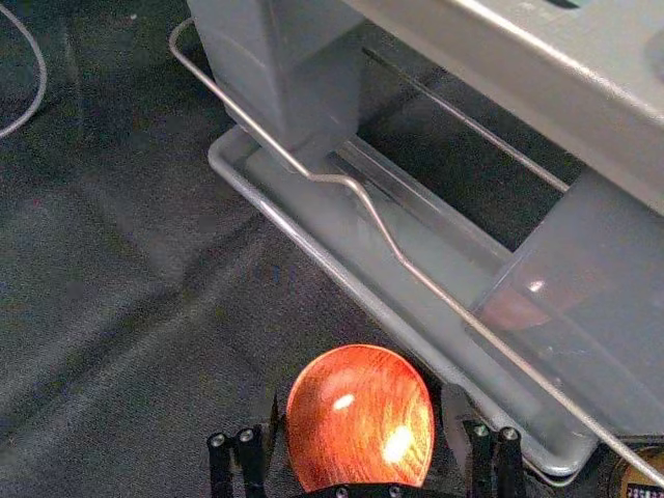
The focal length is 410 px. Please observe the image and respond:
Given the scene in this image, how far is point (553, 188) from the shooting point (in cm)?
24.5

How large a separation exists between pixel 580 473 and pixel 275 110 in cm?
19.8

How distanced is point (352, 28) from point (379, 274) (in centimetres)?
11.1

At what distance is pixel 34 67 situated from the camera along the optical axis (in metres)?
0.282

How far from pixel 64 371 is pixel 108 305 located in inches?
1.43

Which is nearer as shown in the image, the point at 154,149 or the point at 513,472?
the point at 513,472

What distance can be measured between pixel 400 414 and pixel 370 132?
6.75 inches

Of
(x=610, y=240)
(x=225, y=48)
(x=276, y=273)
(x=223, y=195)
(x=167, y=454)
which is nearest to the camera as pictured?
(x=610, y=240)

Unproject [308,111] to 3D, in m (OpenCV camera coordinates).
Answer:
(-0.009, -0.055, 0.162)

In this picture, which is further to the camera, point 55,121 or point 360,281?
point 55,121

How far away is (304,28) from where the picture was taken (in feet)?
0.418

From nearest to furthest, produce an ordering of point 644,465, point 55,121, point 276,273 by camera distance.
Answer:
point 644,465 → point 276,273 → point 55,121

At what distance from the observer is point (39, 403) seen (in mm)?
192

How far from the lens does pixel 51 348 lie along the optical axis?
0.663ft

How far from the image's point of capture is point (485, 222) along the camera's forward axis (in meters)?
0.235

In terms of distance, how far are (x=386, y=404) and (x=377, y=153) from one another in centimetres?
13.6

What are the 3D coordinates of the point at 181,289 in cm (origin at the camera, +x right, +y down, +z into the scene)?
(-7.9, 2.1, 21.4)

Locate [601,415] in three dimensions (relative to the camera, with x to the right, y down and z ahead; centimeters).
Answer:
(8.2, 5.1, 12.3)

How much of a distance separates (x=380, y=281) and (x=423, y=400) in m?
0.060

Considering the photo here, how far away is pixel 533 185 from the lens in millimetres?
246

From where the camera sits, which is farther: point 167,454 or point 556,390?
point 167,454

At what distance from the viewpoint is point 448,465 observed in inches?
7.00

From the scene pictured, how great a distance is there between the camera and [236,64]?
154 millimetres
